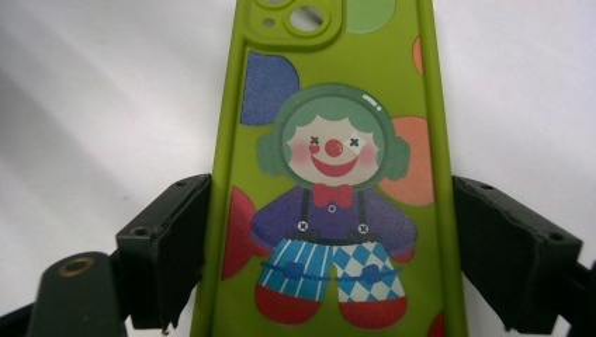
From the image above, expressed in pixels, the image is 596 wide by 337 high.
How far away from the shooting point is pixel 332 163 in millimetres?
85

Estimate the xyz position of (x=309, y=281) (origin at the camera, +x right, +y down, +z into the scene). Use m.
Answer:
(0.003, 0.029, 0.077)

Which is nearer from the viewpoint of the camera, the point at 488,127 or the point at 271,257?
the point at 271,257

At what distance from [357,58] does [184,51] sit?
76mm

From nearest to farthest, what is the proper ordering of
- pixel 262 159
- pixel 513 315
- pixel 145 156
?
1. pixel 513 315
2. pixel 262 159
3. pixel 145 156

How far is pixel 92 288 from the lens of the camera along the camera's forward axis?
5.0cm

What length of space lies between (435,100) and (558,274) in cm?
5.1

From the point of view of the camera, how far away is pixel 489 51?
0.414ft

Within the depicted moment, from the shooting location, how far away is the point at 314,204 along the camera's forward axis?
83 millimetres

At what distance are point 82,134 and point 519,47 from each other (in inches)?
7.11

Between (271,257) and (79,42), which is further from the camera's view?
(79,42)

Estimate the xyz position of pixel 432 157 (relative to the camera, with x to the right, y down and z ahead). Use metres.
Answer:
(0.037, -0.003, 0.085)

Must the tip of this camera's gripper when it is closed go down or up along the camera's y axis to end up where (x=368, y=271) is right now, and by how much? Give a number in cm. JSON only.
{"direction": "down", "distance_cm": 2.0}

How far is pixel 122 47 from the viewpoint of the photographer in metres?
0.13

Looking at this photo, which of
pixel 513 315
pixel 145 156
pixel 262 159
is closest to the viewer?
pixel 513 315

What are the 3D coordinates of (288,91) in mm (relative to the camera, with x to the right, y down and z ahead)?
(-3, -23, 93)

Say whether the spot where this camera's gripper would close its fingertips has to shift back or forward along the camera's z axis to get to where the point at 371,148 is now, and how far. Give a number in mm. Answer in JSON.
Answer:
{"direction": "back", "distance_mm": 26}

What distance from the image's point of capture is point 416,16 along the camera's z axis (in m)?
0.10

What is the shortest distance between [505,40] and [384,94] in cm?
7.9

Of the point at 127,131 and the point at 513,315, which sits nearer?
the point at 513,315

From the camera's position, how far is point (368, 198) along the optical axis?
0.269ft

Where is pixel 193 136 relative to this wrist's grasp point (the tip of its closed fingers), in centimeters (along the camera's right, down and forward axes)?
(-4.9, -1.9, 0.4)

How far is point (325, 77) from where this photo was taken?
9.4 cm

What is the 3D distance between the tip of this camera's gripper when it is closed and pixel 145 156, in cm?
6.7

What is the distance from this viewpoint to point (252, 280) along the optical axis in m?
0.08

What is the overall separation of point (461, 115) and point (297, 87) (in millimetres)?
67
